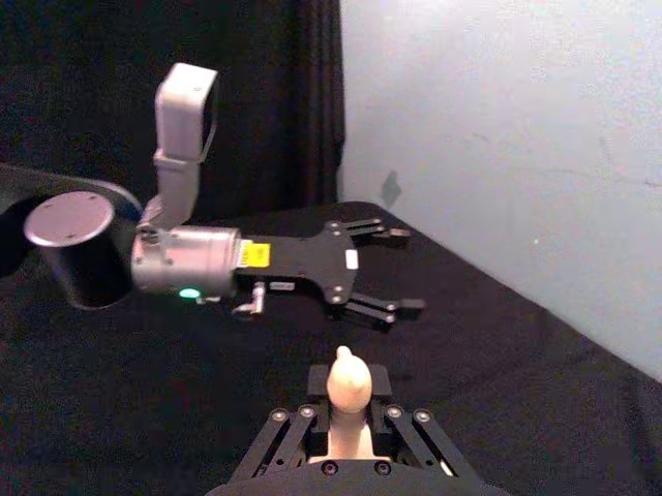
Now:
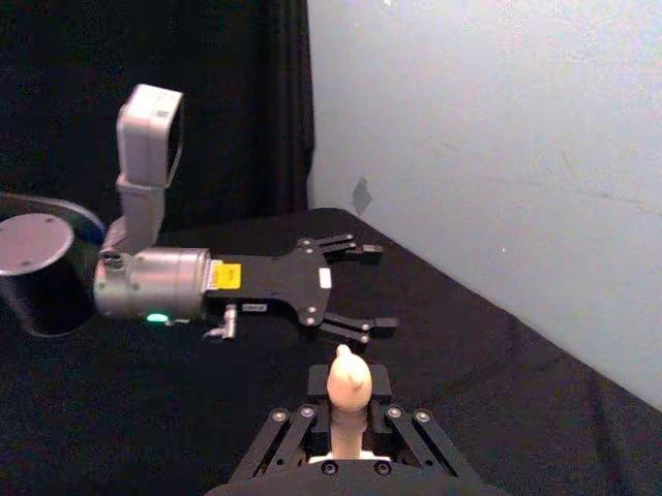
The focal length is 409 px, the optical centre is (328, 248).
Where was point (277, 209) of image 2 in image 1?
[307, 202]
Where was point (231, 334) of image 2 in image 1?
[259, 309]
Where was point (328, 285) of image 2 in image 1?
[354, 266]
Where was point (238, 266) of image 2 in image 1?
[267, 245]
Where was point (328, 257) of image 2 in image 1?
[355, 240]
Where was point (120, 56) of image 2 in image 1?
[159, 52]
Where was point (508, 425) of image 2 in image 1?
[536, 416]
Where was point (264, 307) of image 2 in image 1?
[291, 285]
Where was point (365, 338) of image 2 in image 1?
[391, 318]
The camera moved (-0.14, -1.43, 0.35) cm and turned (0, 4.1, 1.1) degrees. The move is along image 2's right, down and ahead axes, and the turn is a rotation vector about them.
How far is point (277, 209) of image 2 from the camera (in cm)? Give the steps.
Same point in image 1: (307, 202)
Lens distortion: small
Without the rotation = (307, 202) rotated by (0, -4.1, -1.1) degrees = (277, 202)
Parallax in y = 202 - 209 = -7 px, too small to triangulate
Depth ≈ 95.8 cm
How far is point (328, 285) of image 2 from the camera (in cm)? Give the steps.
Same point in image 1: (354, 266)
Lens distortion: small
Without the rotation = (354, 266) rotated by (0, -4.1, -1.1) degrees = (325, 266)
Parallax in y = 266 - 285 = -19 px
Pixels from centre = 266 - 248 = 18 px
Depth = (focal length · move down - pixels from centre · move ahead) / parallax = (409 · (-1.43) - 18 · 0.35) / (-19) = (-584.87 - 6.3) / (-19) = -591.17 / (-19) = 31.1 cm
